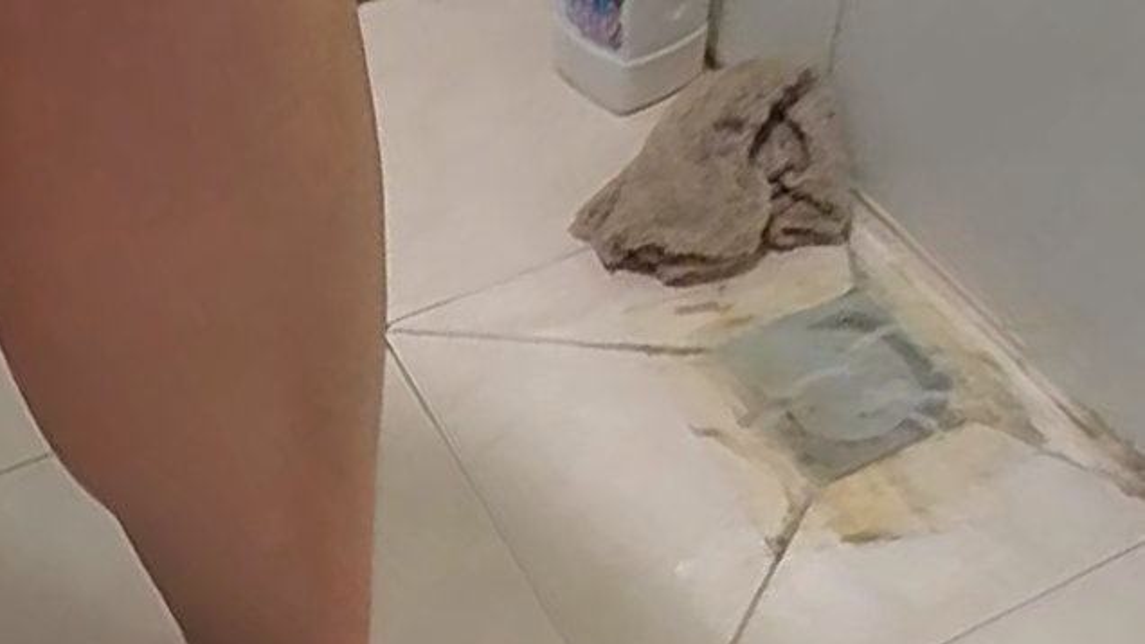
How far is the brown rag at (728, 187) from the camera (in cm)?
67.0
